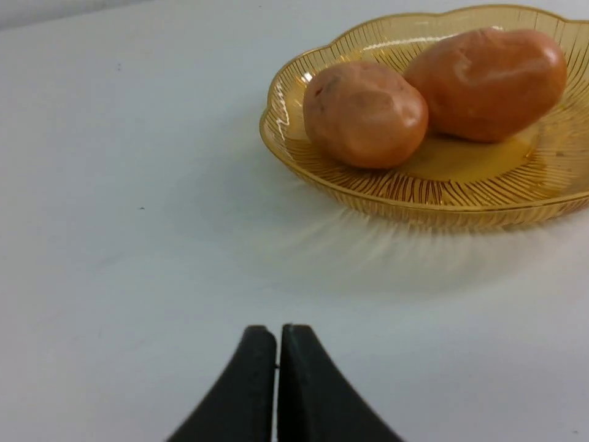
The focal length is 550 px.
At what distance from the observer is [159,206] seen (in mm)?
361

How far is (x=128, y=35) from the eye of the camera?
60.6cm

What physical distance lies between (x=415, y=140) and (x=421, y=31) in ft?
0.468

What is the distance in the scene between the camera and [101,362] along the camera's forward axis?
269 millimetres

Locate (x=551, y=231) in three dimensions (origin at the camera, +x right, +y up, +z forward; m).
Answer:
(0.136, -0.005, 0.304)

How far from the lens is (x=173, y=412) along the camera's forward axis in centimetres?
24.3

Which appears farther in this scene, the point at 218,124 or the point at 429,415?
the point at 218,124

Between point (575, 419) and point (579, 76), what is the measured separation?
249 mm

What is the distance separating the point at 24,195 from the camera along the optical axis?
0.390 meters

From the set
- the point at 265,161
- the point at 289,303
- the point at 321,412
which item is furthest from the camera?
the point at 265,161

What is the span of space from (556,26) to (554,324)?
236 millimetres

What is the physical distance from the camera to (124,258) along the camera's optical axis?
0.326 meters

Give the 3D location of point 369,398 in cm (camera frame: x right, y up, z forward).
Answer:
(3.2, -7.6, 23.8)

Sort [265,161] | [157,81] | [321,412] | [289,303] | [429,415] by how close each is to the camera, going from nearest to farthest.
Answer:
1. [321,412]
2. [429,415]
3. [289,303]
4. [265,161]
5. [157,81]

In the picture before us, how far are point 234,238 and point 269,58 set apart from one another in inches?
9.74

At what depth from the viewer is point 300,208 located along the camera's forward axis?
342mm

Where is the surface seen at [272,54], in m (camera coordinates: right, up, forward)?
(-0.021, 0.156, 0.522)

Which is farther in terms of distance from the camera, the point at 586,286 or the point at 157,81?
the point at 157,81

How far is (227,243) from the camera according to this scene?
0.325 m

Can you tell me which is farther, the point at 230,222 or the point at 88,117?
the point at 88,117

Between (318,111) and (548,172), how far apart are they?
138mm

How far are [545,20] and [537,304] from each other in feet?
0.758

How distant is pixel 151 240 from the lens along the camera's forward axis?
0.336 meters
